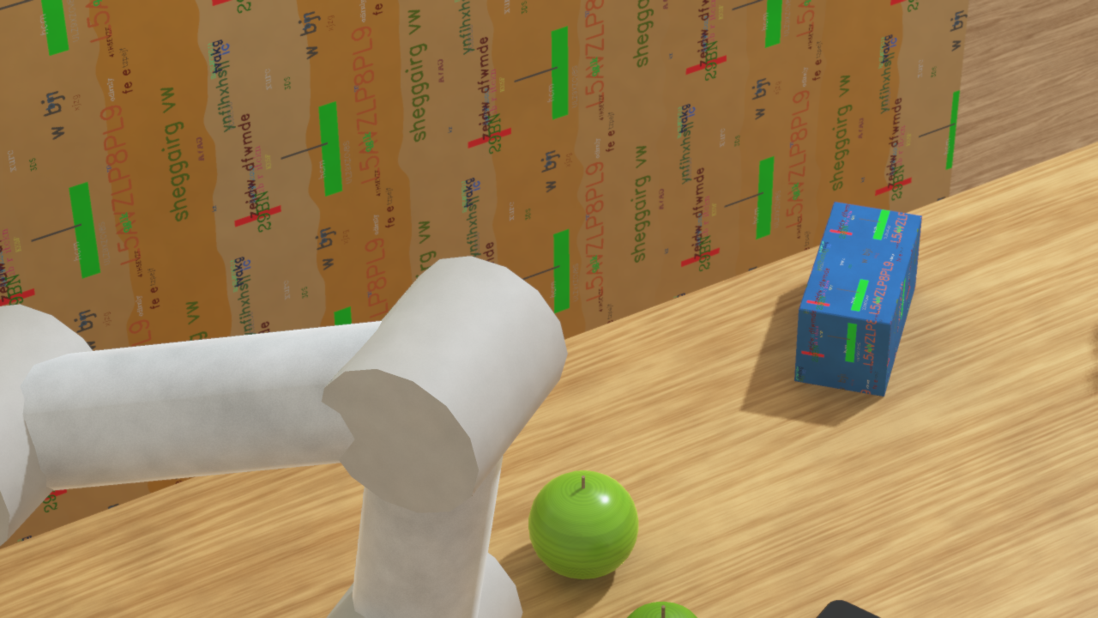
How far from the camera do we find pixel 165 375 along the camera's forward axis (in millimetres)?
1606

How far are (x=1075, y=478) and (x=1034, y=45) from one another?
216.7 cm

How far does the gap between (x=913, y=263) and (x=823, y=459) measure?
0.194 meters

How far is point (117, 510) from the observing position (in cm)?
203.0

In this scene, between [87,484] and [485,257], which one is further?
[485,257]

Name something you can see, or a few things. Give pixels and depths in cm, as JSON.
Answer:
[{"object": "box", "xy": [858, 299], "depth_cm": 209.2}]

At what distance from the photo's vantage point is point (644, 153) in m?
2.547

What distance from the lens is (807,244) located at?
2728mm

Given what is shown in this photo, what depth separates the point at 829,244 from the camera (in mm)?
2142

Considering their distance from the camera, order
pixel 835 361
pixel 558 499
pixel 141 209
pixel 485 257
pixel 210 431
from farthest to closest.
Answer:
1. pixel 485 257
2. pixel 141 209
3. pixel 835 361
4. pixel 558 499
5. pixel 210 431

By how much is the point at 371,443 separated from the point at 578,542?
0.369 meters

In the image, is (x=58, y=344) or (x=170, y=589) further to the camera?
(x=170, y=589)

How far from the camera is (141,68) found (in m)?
2.215

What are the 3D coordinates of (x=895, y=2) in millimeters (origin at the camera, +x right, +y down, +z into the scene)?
(317, -280, 2599)

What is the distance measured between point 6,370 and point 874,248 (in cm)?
76.0

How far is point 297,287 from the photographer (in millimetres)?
2428

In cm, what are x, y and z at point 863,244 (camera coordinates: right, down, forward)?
(23.7, -4.9, 214.2)

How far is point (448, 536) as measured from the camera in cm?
164.9
